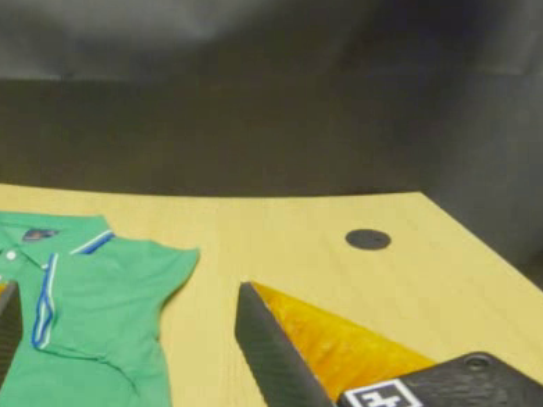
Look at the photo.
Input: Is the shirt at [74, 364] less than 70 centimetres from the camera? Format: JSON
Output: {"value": true}
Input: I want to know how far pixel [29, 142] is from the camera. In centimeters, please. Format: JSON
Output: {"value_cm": 54.1}
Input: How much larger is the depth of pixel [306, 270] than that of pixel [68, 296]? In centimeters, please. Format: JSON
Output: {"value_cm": 10.6}
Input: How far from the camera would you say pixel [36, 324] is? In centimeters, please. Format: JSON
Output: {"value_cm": 30.9}
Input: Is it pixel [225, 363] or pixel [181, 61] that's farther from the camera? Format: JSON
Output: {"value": "pixel [181, 61]"}
